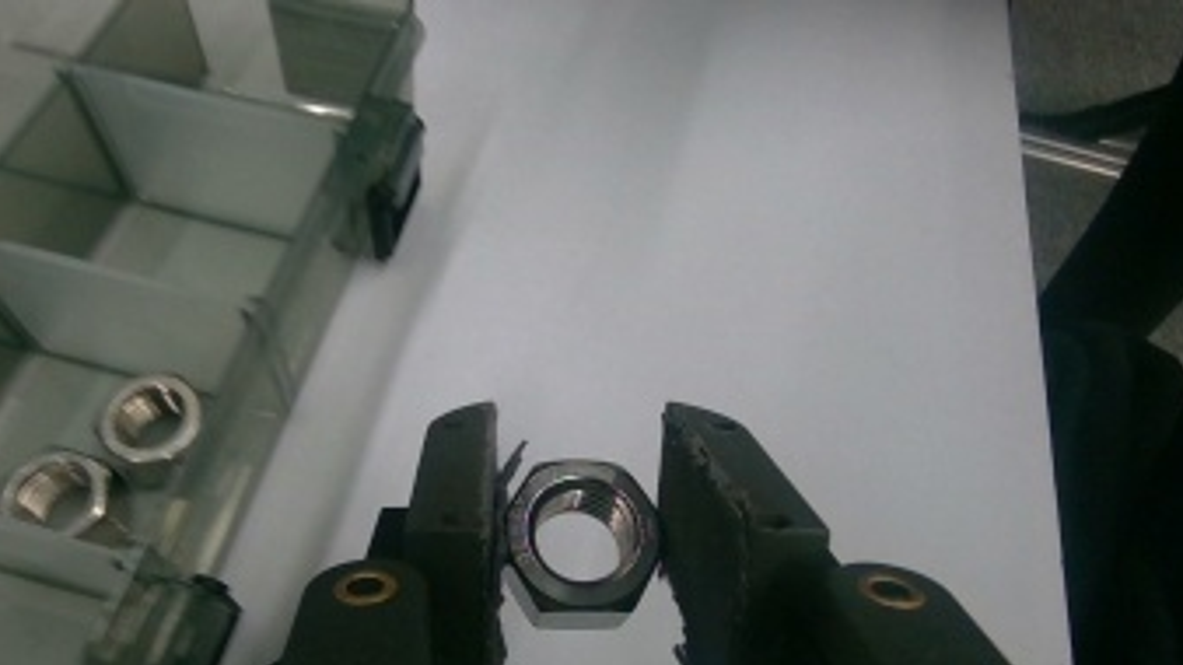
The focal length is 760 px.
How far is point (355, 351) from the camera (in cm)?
18.5
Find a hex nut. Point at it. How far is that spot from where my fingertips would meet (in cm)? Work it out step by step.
Where the fingertips would meet: at (579, 470), depth: about 11.4 cm
Hex nut: at (57, 495), depth: about 15.8 cm
Forward = object depth - fingertip depth = 15.8 - 11.4 = 4.4 cm
Right of the fingertips: about -10.5 cm
Down from the fingertips: about 0.8 cm
Straight-line distance = sqrt(forward^2 + right^2 + down^2) = sqrt(4.4^2 + (-10.5)^2 + 0.8^2) = 11.4 cm
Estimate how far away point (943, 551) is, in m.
0.175
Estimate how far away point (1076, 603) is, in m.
0.222
